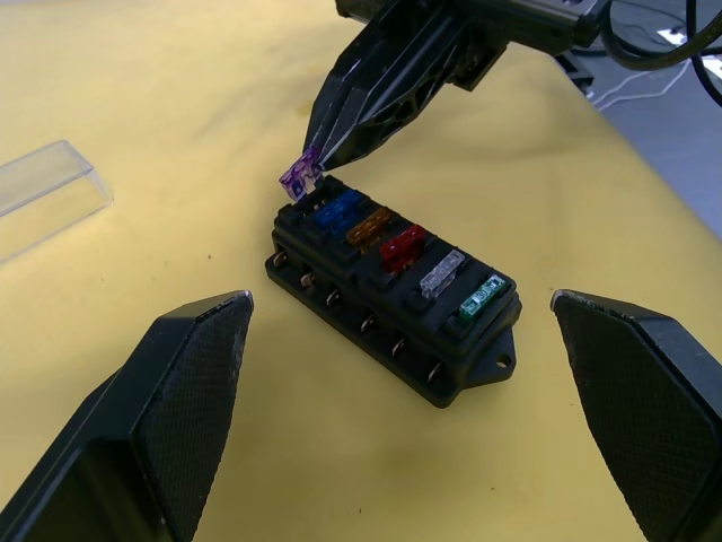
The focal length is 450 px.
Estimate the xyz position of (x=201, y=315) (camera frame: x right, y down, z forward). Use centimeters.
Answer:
(-2.8, 0.8, 7.8)

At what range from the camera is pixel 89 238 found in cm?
19.4

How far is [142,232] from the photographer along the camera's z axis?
197mm

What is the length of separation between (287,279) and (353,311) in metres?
0.032

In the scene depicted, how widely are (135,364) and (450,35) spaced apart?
0.144 meters

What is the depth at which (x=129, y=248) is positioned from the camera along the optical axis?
19.2 centimetres

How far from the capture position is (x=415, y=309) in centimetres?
14.8

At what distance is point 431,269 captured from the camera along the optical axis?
0.159 metres

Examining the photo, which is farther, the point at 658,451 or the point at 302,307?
the point at 302,307

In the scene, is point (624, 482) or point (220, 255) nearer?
point (624, 482)

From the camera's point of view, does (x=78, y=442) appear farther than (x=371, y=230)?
No

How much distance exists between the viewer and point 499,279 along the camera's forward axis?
152 millimetres

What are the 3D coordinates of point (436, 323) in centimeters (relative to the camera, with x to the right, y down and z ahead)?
(2.5, 1.8, 14.7)

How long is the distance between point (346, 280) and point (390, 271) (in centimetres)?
1.7

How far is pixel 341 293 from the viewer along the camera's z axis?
6.69 inches

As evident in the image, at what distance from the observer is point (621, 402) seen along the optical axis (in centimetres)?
7.6

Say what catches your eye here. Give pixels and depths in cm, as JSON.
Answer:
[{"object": "fuse box", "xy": [395, 300], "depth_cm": 15.3}]

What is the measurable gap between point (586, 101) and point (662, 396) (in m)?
0.262
